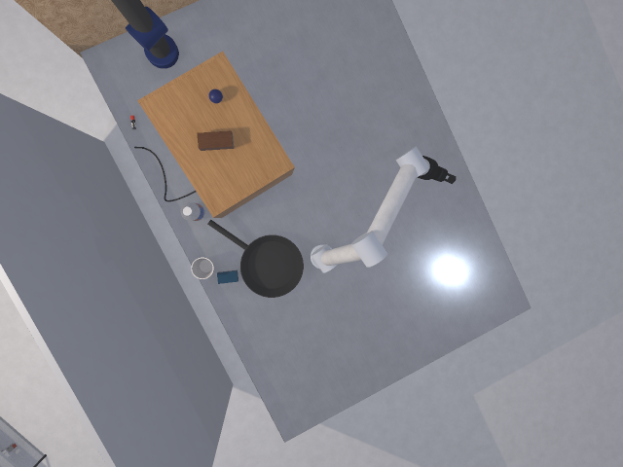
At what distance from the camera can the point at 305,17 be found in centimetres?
141.4

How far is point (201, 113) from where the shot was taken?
1197mm

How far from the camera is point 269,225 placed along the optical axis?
4.681 ft

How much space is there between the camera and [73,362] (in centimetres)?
106.5

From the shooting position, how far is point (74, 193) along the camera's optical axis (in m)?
1.56

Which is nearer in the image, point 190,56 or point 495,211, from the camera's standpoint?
point 190,56

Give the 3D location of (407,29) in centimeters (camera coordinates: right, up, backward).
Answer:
(62.6, 133.0, -238.5)

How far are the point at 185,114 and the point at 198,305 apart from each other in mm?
1435

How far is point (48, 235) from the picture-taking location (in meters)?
1.24

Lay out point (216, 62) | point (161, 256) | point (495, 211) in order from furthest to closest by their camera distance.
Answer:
point (495, 211) > point (161, 256) > point (216, 62)

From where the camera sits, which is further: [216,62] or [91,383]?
[216,62]

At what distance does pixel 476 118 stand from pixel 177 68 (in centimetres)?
194.4

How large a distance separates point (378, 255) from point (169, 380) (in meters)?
1.12

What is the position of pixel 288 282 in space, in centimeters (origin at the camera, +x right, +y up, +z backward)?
(-9.0, -19.3, -143.5)

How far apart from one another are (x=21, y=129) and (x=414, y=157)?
1.46 meters

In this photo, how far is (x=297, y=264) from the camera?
143.0 centimetres

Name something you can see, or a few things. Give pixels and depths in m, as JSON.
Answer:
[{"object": "bottle", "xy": [192, 211], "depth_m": 1.267}, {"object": "block", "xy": [228, 276], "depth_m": 1.394}, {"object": "cup", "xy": [202, 268], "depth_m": 1.403}, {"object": "pan", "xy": [268, 264], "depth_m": 1.427}]

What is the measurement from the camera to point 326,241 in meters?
1.45
